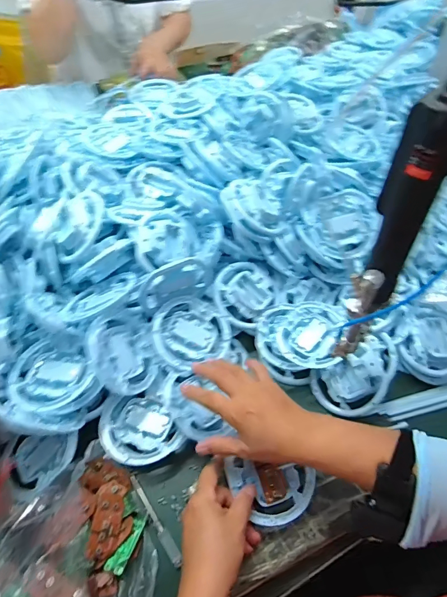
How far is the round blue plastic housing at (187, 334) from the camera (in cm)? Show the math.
Edge pixels: (151, 334), (232, 334)
Physical span parallel to the image plane ≈ 11.4 cm
Span in the image = 232 − 151 = 81 px
Focal length ≈ 380 px
Distance from the camera = focal length × physical span ÷ span in the image = 380 × 11.4 ÷ 81 = 53.5 cm
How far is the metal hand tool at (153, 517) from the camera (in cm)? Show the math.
Edge pixels: (130, 477), (180, 566)
Physical span parallel to the image plane ≈ 11.9 cm
Span in the image = √((180 − 130)² + (566 − 477)²) = 102 px
Distance from the camera = focal length × physical span ÷ span in the image = 380 × 11.9 ÷ 102 = 44.3 cm
